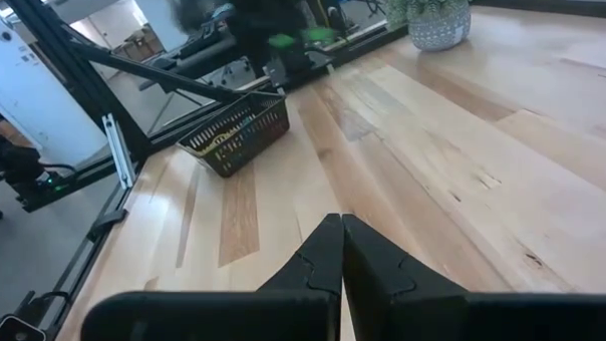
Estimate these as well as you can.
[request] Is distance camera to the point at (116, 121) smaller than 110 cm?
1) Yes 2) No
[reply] 1) Yes
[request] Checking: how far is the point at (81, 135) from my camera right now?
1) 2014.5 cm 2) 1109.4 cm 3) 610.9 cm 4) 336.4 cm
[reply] 4) 336.4 cm
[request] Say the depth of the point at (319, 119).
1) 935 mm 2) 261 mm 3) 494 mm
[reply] 3) 494 mm
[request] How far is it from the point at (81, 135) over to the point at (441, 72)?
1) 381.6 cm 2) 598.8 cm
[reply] 1) 381.6 cm
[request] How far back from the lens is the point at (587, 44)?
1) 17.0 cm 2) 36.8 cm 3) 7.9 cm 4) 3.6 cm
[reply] 2) 36.8 cm
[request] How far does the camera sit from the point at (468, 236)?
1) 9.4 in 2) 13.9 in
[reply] 1) 9.4 in
